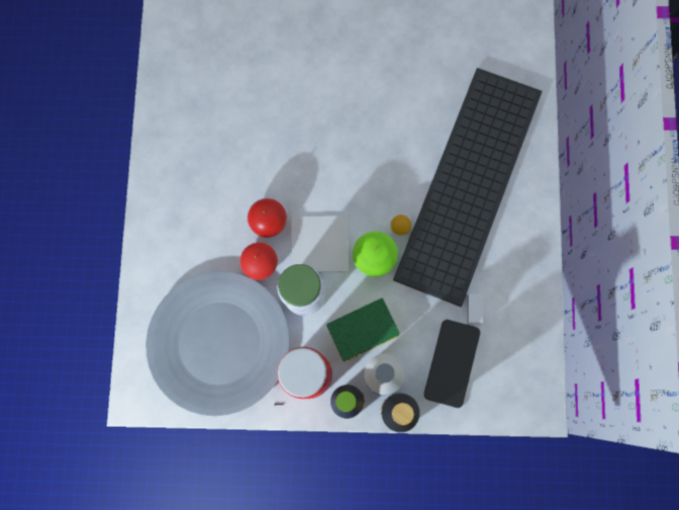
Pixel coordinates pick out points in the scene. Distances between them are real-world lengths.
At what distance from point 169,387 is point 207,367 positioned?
72mm

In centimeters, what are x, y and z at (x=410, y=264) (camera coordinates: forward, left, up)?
(130.1, -12.7, -1.7)

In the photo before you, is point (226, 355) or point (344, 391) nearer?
point (344, 391)

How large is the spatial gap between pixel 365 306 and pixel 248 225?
0.876 feet

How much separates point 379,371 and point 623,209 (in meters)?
0.552

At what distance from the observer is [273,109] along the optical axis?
1387 mm

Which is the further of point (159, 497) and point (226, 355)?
point (159, 497)

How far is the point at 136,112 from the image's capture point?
139.8 cm

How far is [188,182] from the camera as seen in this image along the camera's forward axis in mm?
1367

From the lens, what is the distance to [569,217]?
5.535 ft

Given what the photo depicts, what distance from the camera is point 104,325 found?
6.563 ft

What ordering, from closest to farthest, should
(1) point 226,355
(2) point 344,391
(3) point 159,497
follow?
(2) point 344,391 < (1) point 226,355 < (3) point 159,497

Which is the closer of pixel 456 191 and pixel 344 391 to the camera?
pixel 344 391

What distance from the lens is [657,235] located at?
115.5 cm

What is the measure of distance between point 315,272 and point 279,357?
0.591 feet

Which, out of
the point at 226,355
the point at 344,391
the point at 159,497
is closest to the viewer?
the point at 344,391

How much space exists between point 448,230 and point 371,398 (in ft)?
1.070

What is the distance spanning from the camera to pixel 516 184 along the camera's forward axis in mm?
1338

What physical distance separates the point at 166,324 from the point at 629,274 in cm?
82.1

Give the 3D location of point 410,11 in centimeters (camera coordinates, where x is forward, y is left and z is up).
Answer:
(141.4, -13.7, 46.9)

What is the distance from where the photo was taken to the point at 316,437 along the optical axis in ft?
6.292

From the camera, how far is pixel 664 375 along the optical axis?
111.7 centimetres

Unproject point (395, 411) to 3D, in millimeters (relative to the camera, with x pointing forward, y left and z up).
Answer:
(1045, -80, -223)
